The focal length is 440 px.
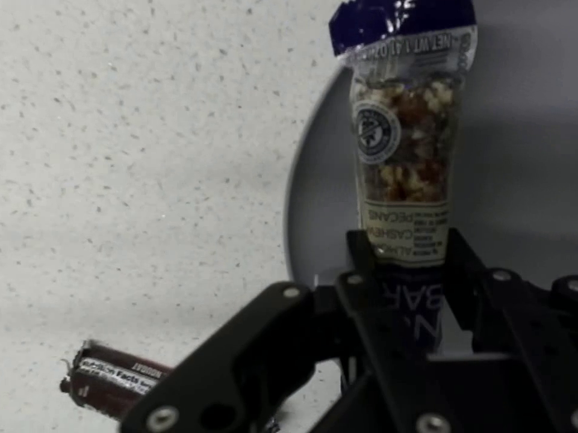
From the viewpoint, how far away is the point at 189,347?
0.26 m

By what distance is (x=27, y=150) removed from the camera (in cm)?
22.1

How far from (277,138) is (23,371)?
0.724 ft

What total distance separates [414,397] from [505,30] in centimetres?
16.1

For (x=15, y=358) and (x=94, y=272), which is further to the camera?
(x=15, y=358)

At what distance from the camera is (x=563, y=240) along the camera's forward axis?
0.689ft

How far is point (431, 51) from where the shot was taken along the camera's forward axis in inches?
5.36

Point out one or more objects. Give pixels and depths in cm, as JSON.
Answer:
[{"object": "nut bar", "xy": [407, 139], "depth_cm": 14.2}]

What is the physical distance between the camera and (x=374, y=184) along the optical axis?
0.497 ft

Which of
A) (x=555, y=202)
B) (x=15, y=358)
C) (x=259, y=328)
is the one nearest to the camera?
(x=259, y=328)

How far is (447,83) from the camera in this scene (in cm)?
13.8

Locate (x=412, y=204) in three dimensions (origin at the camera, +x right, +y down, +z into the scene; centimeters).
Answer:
(4.2, -0.4, 14.8)

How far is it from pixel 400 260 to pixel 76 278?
183mm

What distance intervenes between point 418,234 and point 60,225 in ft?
0.60

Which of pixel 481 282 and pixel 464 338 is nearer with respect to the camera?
pixel 481 282

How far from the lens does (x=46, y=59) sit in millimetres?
201

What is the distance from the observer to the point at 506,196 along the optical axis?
20.4 cm

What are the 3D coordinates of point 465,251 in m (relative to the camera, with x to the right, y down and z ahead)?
(0.059, 0.012, 0.144)
